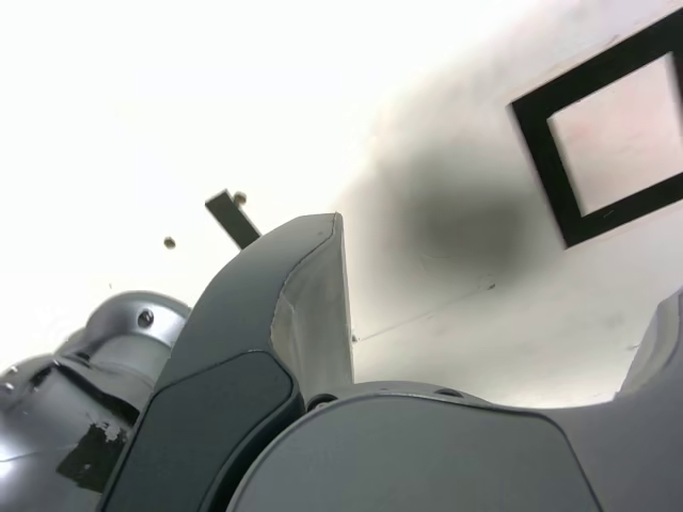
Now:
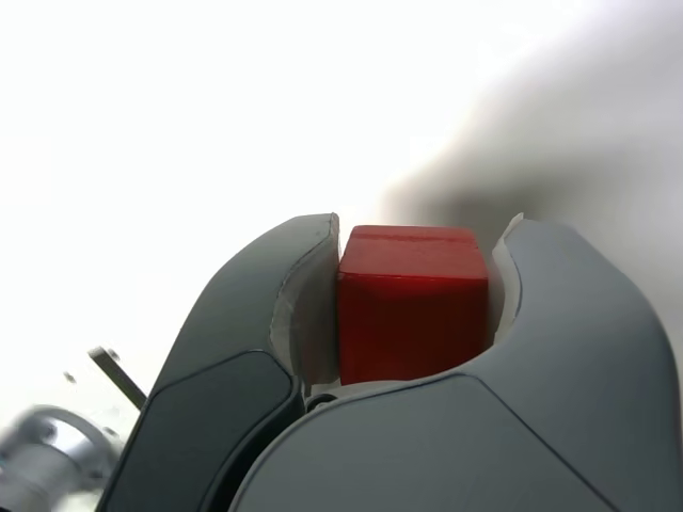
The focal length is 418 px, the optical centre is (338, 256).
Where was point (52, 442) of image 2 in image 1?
[147, 329]
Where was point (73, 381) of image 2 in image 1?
[173, 245]
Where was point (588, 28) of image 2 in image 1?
out of view
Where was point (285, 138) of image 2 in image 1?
out of view
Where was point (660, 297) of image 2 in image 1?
out of view
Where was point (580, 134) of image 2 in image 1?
out of view
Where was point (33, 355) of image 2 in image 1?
[119, 215]
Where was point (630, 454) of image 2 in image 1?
on the gripper
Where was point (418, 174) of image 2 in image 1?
out of view
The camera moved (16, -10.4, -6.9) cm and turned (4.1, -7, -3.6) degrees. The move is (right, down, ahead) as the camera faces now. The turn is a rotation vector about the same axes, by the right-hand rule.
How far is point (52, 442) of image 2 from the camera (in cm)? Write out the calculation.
In image 1: (147, 329)
Lens distortion: small
Corrected for the turn = (147, 329) rotated by (-4.1, 7, 3.6) degrees = (199, 346)
Parallax in x = 199 − 52 = 147 px
Pixels from centre = 199 − 338 = -139 px
Depth = (focal length × move right − pixels from centre × move ahead) ÷ parallax = (418 × 16 − (-139) × (-6.9)) ÷ 147 = (6688 − 959.1) ÷ 147 = 5728.9 ÷ 147 = 39.0 cm
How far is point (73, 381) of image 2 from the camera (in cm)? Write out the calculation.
In image 1: (173, 245)
Lens distortion: small
Corrected for the turn = (173, 245) rotated by (-4.1, 7, 3.6) degrees = (230, 266)
Parallax in x = 230 − 73 = 157 px
Pixels from centre = 230 − 338 = -108 px
Depth = (focal length × move right − pixels from centre × move ahead) ÷ parallax = (418 × 16 − (-108) × (-6.9)) ÷ 157 = (6688 − 745.2) ÷ 157 = 5942.8 ÷ 157 = 37.9 cm
